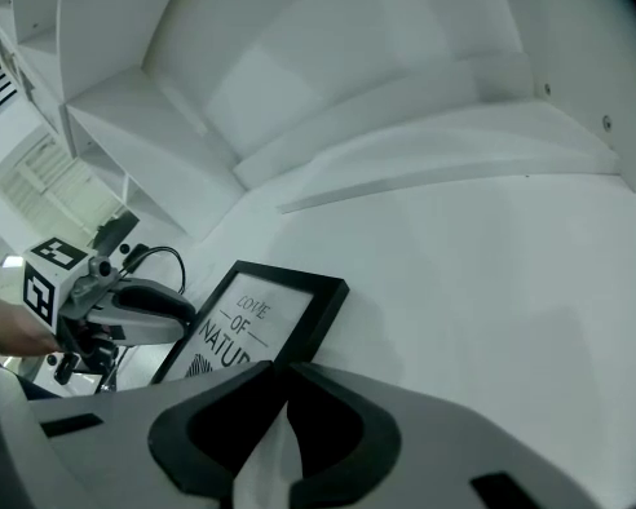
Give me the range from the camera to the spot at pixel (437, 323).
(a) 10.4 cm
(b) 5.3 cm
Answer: (a) 10.4 cm
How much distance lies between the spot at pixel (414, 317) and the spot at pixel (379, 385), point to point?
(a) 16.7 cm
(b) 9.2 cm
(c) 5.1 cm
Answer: (c) 5.1 cm
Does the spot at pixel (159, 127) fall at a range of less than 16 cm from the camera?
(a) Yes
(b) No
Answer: (b) No
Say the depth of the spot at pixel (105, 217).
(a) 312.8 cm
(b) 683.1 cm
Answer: (a) 312.8 cm
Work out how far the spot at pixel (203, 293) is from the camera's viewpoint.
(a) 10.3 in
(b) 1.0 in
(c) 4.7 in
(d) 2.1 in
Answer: (a) 10.3 in
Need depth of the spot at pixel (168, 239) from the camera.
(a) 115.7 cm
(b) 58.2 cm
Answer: (b) 58.2 cm
